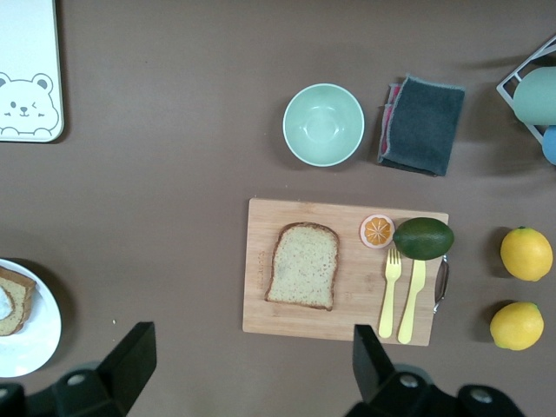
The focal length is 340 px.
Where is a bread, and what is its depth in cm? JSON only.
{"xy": [304, 273], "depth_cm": 57.0}
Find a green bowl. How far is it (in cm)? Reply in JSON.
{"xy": [323, 126], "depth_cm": 53.4}
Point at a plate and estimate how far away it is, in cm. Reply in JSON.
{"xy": [26, 351], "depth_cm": 60.9}
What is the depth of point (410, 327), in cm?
57.2
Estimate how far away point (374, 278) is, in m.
0.566
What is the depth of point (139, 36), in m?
0.537
